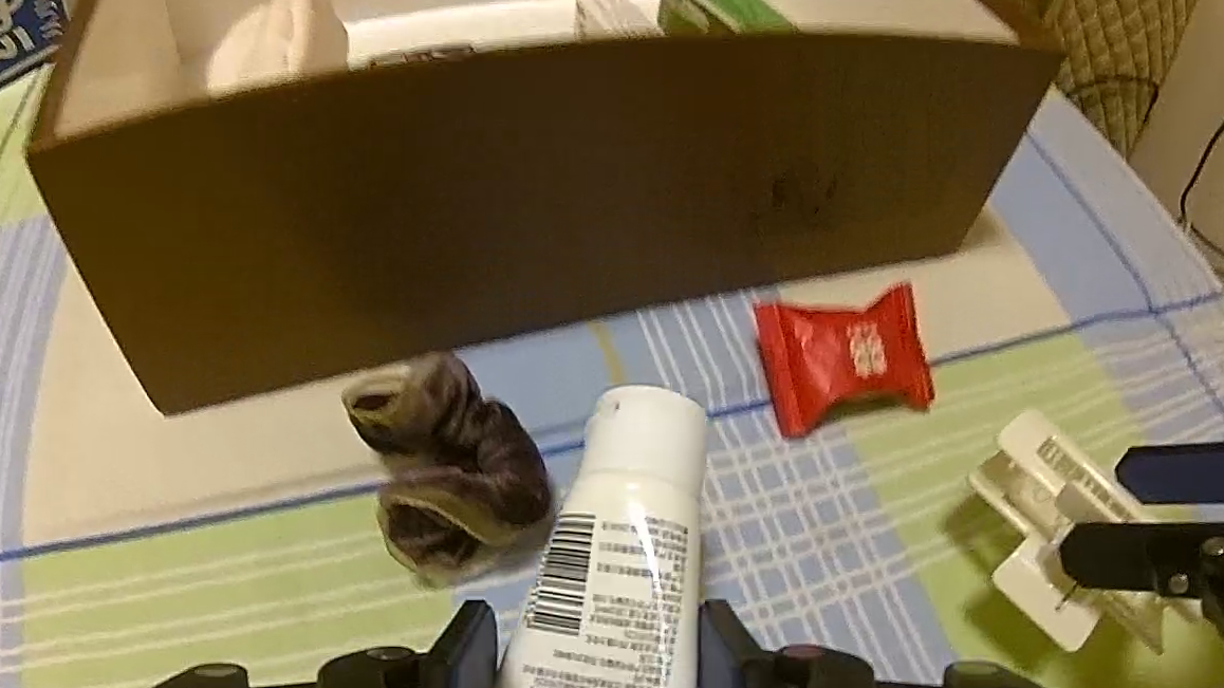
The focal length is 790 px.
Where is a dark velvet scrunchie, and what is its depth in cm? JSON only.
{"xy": [450, 477], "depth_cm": 20.6}
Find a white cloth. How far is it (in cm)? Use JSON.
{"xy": [281, 33], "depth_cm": 25.7}
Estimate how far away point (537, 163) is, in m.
0.21
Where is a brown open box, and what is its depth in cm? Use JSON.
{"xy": [514, 223], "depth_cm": 22.9}
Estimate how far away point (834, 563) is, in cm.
24.5
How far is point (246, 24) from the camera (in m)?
0.30
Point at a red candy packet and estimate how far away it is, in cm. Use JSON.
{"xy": [842, 376], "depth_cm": 26.4}
